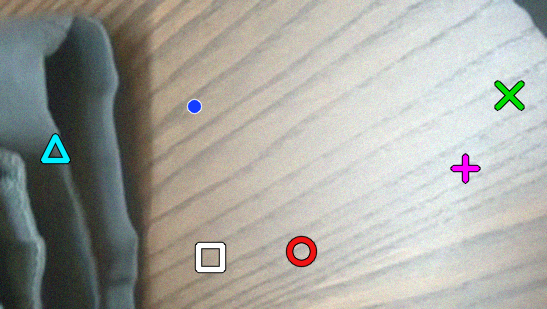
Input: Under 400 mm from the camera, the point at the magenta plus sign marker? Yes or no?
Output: Yes
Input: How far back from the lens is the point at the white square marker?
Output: 234 mm
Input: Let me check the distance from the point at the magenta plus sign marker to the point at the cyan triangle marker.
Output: 135 mm
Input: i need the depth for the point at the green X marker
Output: 189 mm
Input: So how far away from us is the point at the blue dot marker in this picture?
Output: 231 mm
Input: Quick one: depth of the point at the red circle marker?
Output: 219 mm
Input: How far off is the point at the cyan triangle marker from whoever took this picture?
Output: 226 mm
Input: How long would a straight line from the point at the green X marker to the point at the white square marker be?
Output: 112 mm
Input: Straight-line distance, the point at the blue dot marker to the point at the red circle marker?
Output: 63 mm
